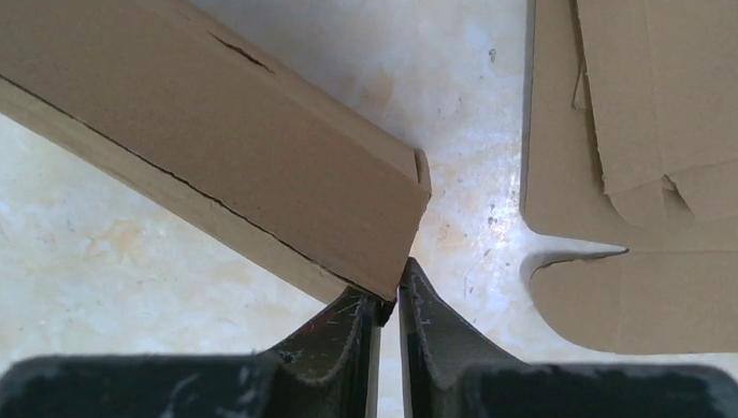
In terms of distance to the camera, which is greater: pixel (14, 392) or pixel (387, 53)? pixel (387, 53)
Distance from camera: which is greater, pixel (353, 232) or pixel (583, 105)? pixel (583, 105)
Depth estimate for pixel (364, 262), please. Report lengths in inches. 5.3 inches
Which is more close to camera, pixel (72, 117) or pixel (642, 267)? pixel (72, 117)
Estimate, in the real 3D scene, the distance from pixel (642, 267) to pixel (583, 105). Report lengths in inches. 3.7 inches
